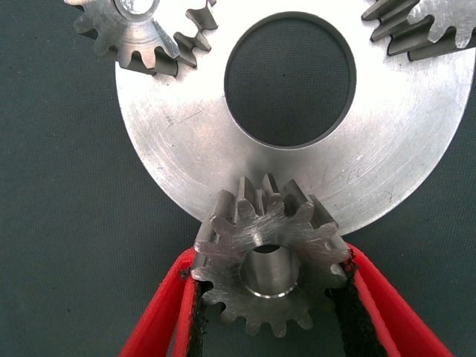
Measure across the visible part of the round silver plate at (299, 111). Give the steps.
Actual size ≈ 13.7 cm
Edge pixels: (118, 93), (456, 127)
Size in pixels = √((456 − 118)² + (127 − 93)²) = 340 px
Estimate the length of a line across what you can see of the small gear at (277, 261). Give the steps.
Actual size ≈ 3.8 cm
Edge pixels: (203, 221), (327, 288)
Size in pixels = √((327 − 203)² + (288 − 221)²) = 141 px
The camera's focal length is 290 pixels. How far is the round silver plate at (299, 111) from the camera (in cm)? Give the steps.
Depth = focal length × actual size ÷ size in pixels = 290 × 13.7 ÷ 340 = 11.7 cm
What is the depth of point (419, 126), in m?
0.11
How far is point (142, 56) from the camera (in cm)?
8.6
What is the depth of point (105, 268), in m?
0.15
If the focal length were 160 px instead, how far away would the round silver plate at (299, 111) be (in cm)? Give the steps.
Depth = focal length × actual size ÷ size in pixels = 160 × 13.7 ÷ 340 = 6.4 cm
